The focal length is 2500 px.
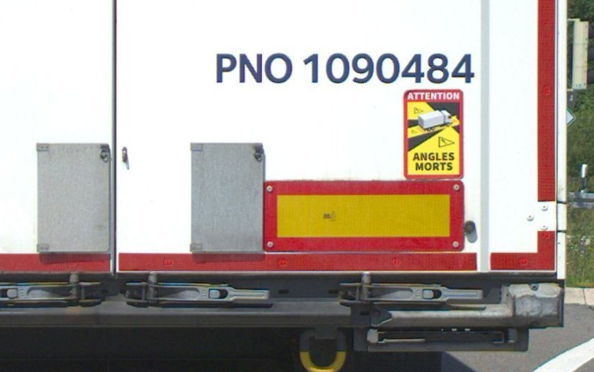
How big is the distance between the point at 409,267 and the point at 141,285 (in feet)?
2.49

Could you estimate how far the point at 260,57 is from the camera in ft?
23.6

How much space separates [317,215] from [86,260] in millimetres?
729

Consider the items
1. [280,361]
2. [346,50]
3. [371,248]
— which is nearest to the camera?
[371,248]

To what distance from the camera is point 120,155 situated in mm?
7338

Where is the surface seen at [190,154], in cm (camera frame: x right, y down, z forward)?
(-31, -9, 735)

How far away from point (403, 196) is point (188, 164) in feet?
2.28

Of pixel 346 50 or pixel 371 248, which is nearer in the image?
pixel 371 248

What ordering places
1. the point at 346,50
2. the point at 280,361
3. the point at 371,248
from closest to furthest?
the point at 371,248
the point at 346,50
the point at 280,361

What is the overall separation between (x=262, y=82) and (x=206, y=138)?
26 cm

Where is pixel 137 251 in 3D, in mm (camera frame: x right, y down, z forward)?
(-467, 190, 7312)

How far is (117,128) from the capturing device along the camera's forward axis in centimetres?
734

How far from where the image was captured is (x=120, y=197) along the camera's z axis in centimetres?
718

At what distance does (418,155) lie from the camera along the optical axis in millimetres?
7417

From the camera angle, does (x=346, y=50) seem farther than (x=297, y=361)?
No

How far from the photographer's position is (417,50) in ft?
24.3

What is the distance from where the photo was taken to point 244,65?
7132 millimetres

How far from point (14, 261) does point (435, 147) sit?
1.29m

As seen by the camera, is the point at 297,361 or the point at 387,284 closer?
the point at 387,284

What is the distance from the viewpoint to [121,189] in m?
7.18

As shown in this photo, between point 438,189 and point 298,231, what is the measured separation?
0.50 m

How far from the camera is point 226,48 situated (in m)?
7.18

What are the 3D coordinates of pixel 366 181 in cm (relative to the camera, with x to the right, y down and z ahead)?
(20, -1, 730)
